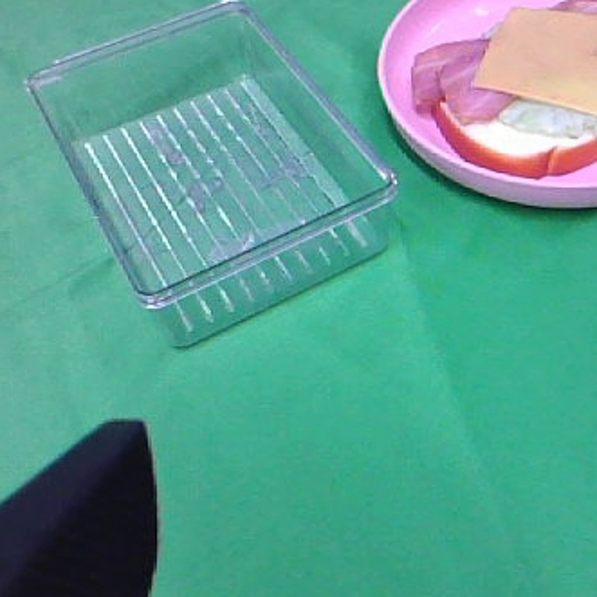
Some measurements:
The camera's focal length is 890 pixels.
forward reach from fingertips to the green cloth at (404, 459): 9 in.
